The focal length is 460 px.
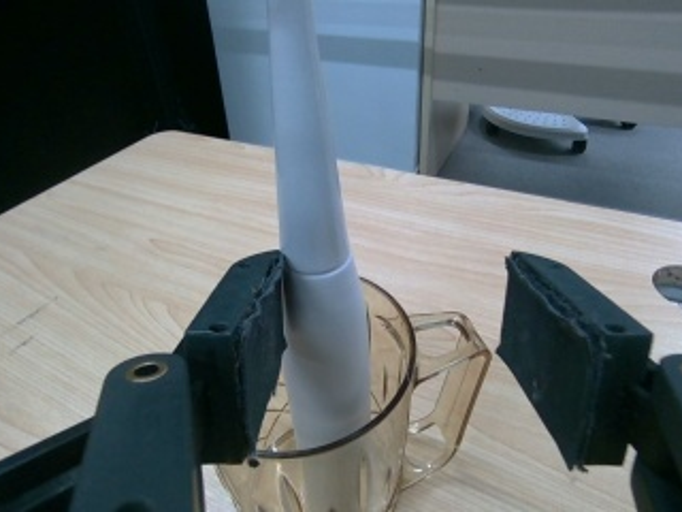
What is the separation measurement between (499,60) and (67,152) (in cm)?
125.2

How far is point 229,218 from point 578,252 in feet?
0.919

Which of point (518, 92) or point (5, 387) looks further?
point (518, 92)

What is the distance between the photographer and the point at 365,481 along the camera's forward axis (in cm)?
13.4

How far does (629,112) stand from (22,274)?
1346mm

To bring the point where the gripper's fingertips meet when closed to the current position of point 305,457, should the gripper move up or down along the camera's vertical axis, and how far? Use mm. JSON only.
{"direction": "down", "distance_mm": 38}

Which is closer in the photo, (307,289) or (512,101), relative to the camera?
(307,289)

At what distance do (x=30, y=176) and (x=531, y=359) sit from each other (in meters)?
1.514

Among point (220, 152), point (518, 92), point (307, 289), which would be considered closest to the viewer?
point (307, 289)

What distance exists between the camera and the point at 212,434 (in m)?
0.075

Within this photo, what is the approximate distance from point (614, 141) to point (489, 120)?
0.508 meters

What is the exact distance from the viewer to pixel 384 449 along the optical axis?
134 mm

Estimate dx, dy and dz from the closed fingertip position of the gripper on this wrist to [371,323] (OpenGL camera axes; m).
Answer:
(-0.001, -0.019, -0.061)

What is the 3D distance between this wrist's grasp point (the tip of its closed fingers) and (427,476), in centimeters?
14.2

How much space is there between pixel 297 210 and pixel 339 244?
0.012m

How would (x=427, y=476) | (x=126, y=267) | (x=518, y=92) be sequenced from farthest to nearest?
(x=518, y=92)
(x=126, y=267)
(x=427, y=476)

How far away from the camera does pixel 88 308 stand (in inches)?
12.63

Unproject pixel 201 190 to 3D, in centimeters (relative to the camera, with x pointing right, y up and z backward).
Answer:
(-13.1, 6.1, -44.0)

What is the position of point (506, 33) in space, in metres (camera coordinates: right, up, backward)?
(0.434, 0.585, -1.198)

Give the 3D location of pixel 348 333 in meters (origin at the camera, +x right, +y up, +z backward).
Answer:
(0.002, -0.018, -0.110)

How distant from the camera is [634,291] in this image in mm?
301

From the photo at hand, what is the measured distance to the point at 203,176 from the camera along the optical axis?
0.466 meters

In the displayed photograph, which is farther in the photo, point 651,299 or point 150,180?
point 150,180

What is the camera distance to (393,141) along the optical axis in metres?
1.482

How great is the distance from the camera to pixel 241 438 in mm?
76

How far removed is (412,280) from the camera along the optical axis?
32.3cm

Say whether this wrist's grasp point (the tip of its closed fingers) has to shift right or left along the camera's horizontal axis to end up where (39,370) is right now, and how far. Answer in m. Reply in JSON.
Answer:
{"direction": "left", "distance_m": 0.192}
